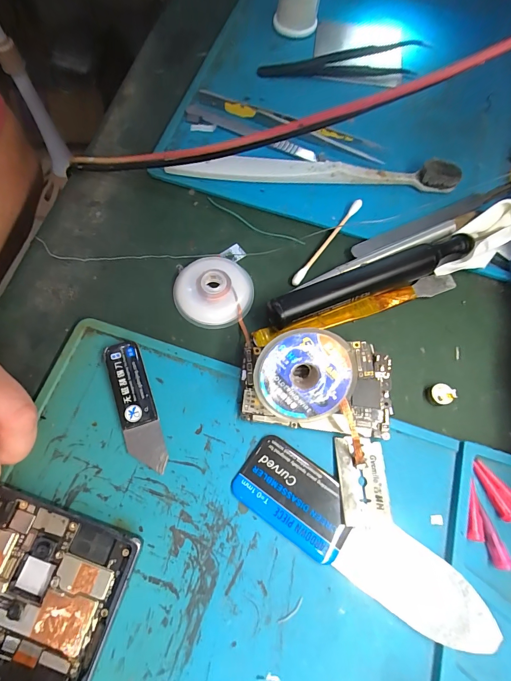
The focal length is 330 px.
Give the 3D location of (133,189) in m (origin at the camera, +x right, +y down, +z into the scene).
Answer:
(-0.080, -0.096, 0.209)

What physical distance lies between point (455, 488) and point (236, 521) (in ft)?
0.346

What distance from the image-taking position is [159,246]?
198 millimetres

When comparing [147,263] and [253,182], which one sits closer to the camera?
[147,263]

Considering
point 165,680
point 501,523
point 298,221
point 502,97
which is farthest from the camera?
point 502,97

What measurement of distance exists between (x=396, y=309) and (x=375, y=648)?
6.39 inches

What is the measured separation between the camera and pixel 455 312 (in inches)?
8.02

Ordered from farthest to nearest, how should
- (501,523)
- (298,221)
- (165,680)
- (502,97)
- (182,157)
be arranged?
(502,97) → (298,221) → (182,157) → (501,523) → (165,680)

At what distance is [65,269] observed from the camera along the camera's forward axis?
0.182 m

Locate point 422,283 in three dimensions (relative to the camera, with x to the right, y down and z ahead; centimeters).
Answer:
(9.4, -3.1, 20.3)

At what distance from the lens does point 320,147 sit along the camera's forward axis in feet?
0.781

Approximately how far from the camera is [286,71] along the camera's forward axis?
0.264 m

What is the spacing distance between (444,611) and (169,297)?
0.640ft

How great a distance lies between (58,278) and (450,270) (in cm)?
22.6

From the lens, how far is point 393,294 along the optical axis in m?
0.200

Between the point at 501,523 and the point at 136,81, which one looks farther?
the point at 136,81

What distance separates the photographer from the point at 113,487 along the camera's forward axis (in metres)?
0.142

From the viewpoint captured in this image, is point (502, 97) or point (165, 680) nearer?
point (165, 680)

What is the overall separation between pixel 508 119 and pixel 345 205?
14.3 cm

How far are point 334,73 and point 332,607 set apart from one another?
1.134 feet

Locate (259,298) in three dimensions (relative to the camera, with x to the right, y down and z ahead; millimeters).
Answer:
(1, -23, 191)

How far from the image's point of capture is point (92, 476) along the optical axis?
142mm

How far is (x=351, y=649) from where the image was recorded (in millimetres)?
131
